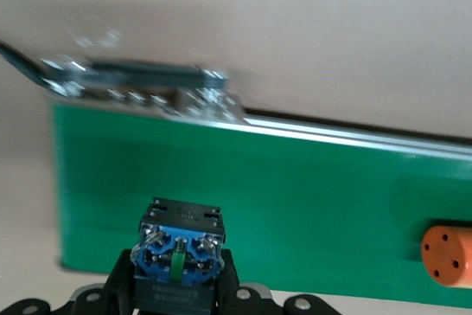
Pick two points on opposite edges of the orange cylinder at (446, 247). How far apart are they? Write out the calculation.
Physical size ≈ 4.6 cm
Opposite edges: (446, 226), (446, 286)
Size in pixels = 286 - 226 = 60 px
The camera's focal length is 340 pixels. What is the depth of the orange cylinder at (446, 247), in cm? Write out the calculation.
Distance = focal length * physical size / size in pixels = 340 * 4.6 / 60 = 26.1 cm
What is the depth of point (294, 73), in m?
0.28
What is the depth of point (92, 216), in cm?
26.3
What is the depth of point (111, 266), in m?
0.28
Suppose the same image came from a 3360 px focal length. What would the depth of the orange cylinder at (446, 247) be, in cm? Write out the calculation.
Distance = focal length * physical size / size in pixels = 3360 * 4.6 / 60 = 257.6 cm
